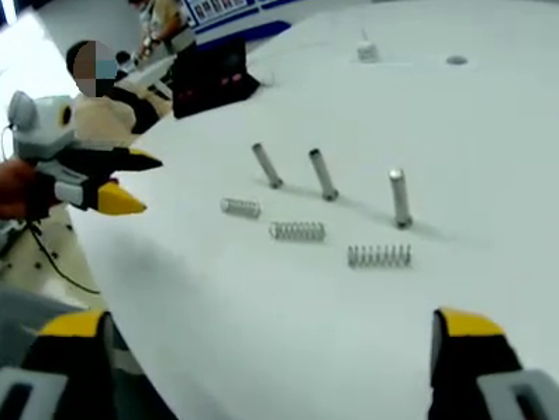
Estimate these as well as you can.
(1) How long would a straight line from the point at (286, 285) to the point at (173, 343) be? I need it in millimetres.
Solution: 120
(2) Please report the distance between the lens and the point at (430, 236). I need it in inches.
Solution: 8.7
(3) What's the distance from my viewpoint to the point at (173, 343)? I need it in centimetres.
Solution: 24.4
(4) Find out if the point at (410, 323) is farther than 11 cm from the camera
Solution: yes
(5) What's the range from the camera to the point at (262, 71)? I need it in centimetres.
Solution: 68.9
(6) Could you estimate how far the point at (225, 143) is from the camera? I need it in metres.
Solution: 0.481
